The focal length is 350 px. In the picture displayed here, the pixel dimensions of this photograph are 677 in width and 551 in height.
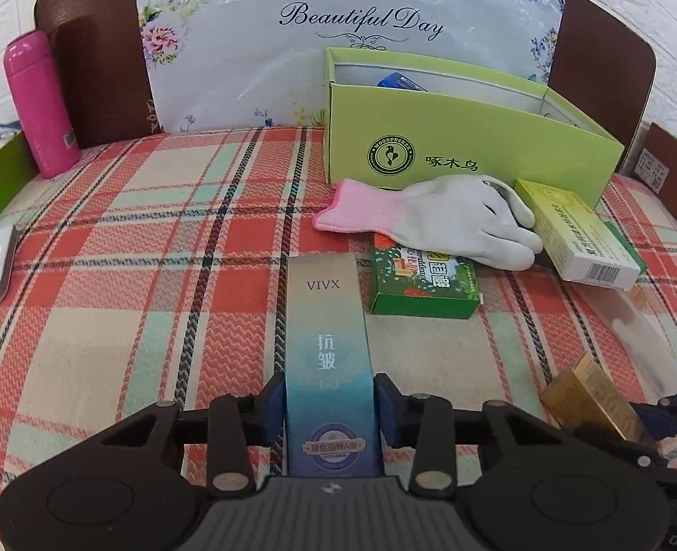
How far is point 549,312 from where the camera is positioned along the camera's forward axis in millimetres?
203

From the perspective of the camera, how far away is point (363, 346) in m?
0.14

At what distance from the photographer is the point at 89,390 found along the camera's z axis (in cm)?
14.3

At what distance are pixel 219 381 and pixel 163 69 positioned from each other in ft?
1.15

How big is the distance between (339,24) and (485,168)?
0.707ft

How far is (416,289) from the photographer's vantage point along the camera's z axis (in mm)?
184

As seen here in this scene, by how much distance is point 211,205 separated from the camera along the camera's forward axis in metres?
0.25

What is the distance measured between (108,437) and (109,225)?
0.22 m

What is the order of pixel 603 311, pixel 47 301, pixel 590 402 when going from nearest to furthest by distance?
pixel 590 402 < pixel 47 301 < pixel 603 311

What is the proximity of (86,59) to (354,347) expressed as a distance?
0.45m

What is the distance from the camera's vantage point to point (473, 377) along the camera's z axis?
169 mm

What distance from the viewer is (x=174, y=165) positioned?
0.960ft

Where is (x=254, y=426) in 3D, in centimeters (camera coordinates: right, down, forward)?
(-2.4, 4.3, 9.1)

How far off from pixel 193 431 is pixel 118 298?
5.74 inches

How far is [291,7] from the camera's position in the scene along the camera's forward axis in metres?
0.27

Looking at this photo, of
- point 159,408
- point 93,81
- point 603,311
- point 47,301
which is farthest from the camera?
point 93,81

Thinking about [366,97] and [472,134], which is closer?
[366,97]

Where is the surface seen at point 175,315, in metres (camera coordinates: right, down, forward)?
(-0.094, 0.022, 0.183)

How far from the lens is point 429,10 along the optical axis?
0.28m

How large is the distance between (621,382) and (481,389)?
117mm

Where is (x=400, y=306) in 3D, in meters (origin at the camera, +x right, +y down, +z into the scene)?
(0.034, 0.017, 0.188)

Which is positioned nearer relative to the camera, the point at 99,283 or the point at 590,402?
the point at 590,402

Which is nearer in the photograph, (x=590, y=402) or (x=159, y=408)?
(x=159, y=408)
